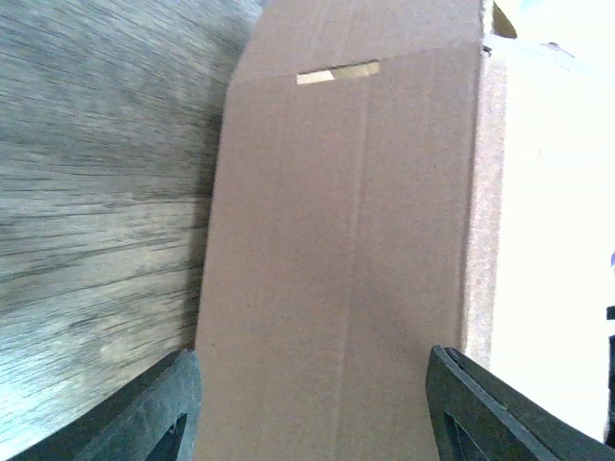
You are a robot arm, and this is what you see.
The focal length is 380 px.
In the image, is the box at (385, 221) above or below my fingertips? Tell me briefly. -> The box at (385, 221) appears above the fingertips in the image.
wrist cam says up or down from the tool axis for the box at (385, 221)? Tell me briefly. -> Up, as the camera sees it.
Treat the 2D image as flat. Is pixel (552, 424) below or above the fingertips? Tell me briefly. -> Pixel (552, 424) appears below the fingertips in the 2D image.
